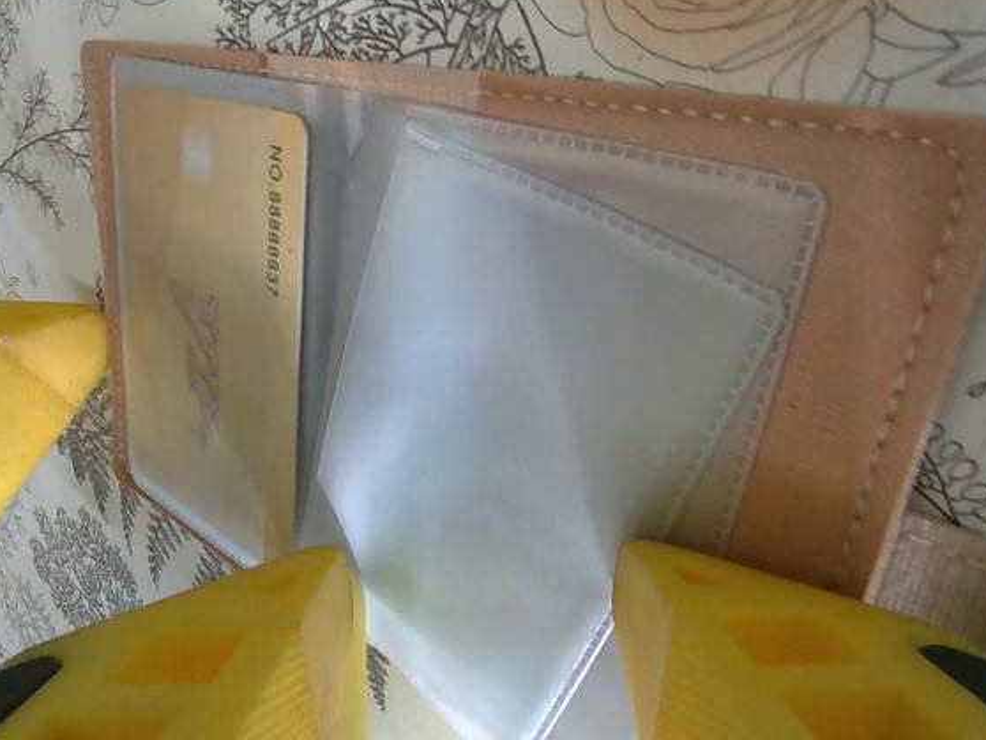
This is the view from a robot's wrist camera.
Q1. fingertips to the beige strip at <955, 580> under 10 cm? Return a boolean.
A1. true

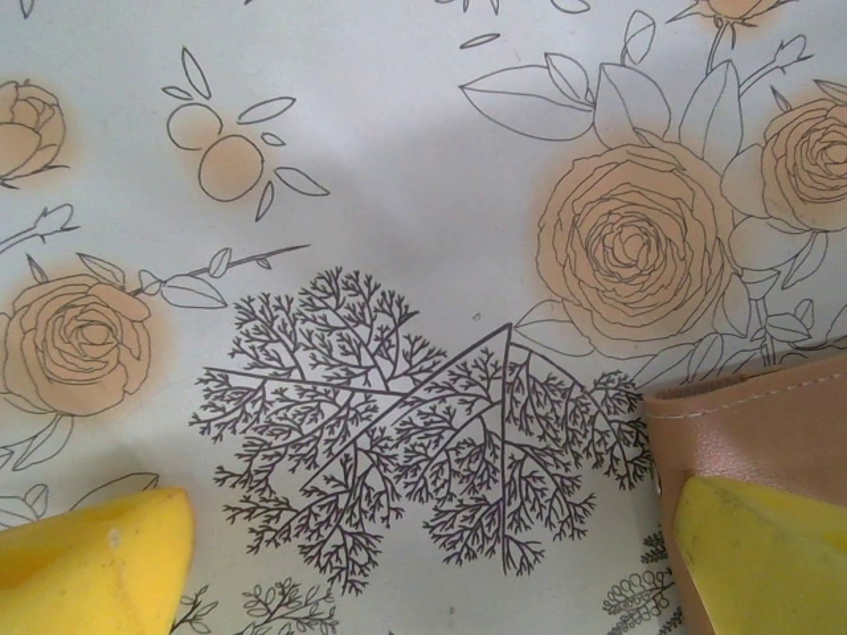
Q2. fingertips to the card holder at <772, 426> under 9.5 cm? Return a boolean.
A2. true

